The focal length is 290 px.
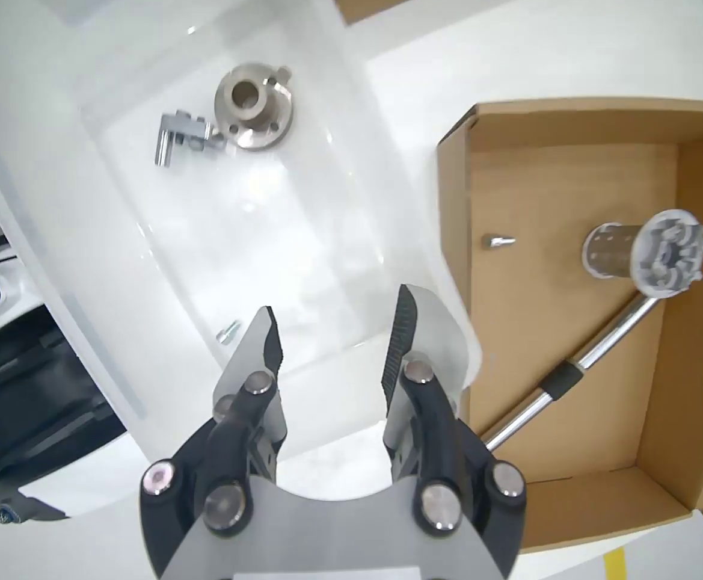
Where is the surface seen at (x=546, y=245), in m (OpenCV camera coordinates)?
(0.159, -0.035, 0.234)

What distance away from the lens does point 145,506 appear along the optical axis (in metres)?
0.059

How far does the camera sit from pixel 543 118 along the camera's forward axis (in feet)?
0.521

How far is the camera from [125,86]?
0.208m

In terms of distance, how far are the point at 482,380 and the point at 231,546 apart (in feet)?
0.816

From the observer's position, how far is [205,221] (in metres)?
0.230

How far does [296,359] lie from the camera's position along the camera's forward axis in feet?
0.832

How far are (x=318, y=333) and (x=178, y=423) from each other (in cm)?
16.0

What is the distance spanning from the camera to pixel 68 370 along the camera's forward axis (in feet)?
1.716

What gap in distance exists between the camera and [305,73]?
20.9 centimetres

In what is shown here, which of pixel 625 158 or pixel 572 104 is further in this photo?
pixel 625 158

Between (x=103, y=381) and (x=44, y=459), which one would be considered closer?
(x=103, y=381)

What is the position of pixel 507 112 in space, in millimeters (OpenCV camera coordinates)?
(83, -93, 150)

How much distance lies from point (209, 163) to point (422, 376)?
0.743 ft

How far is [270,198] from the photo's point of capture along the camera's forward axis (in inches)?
8.96

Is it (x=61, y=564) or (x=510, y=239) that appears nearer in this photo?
(x=510, y=239)

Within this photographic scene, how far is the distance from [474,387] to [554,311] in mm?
95
